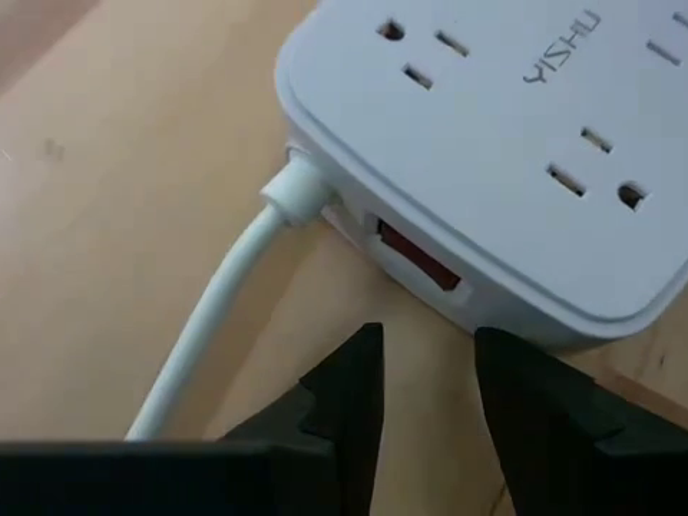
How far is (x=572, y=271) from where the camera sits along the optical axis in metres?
0.08

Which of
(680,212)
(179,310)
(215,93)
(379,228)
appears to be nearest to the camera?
(680,212)

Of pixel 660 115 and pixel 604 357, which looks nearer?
pixel 660 115

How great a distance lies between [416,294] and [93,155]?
0.10 m

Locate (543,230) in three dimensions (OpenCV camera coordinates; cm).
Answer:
(3.6, -0.5, 8.1)

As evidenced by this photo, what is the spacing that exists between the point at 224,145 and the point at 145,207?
0.03 metres

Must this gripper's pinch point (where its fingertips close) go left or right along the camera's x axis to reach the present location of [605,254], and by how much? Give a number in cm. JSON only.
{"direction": "right", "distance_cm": 2.6}

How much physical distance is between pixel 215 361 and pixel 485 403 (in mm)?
66

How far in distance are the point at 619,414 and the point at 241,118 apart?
12.6 cm

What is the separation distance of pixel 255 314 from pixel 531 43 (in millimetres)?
91

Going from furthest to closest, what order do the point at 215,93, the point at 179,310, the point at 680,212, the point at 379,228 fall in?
the point at 215,93 → the point at 179,310 → the point at 379,228 → the point at 680,212

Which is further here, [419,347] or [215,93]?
[215,93]

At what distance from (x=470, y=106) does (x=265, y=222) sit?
4.8 centimetres

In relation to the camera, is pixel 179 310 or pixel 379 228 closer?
pixel 379 228

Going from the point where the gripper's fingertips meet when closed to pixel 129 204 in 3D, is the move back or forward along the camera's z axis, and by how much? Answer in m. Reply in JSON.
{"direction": "forward", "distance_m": 0.027}

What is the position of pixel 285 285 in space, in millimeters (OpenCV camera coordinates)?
(-15, 7, 126)

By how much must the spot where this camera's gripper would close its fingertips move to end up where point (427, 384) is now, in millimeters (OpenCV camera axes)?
(0, 12, 8)

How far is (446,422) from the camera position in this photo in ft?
0.37

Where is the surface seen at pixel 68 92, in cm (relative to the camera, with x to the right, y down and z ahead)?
(-8.3, -5.0, 14.8)

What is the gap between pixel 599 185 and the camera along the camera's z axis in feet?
0.27

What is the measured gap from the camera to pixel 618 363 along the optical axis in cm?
11.7

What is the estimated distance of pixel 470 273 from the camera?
85 millimetres

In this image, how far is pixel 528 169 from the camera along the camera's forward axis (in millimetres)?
84

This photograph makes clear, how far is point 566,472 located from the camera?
0.06m

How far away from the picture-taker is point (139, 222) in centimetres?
13.3

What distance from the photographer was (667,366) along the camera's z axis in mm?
116

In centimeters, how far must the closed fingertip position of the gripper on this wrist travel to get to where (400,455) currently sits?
2.9
